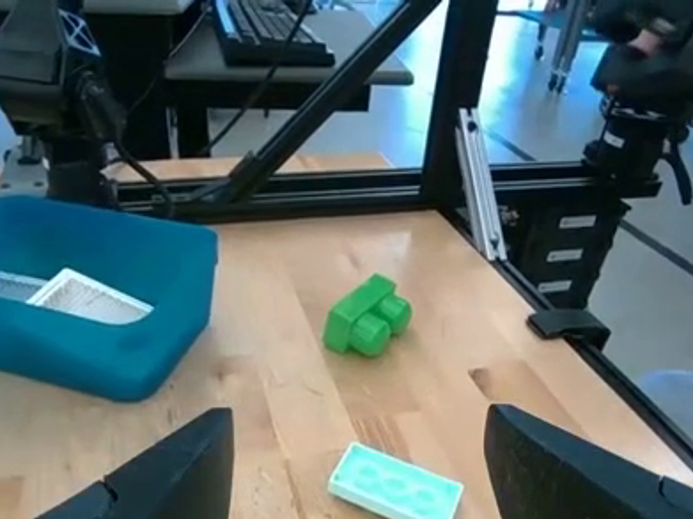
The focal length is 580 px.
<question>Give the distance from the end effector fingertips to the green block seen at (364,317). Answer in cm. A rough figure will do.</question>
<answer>Approximately 29 centimetres.</answer>
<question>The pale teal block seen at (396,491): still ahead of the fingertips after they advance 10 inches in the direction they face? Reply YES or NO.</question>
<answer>NO</answer>
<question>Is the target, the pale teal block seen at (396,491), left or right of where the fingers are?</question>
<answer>Right, no doubt.</answer>
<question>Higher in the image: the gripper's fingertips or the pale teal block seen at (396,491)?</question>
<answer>In the image, the gripper's fingertips appear higher than the pale teal block seen at (396,491).</answer>
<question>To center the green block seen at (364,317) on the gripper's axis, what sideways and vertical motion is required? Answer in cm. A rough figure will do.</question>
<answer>Aligning the claw with the green block seen at (364,317) in the gripper's frame takes 3 centimetres right and 8 centimetres down.</answer>
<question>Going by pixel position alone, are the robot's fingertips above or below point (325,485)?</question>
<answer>In the picture, the robot's fingertips are above point (325,485).</answer>
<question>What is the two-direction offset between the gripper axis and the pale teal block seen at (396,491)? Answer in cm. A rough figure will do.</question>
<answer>Move the gripper 4 centimetres right and 13 centimetres down.</answer>
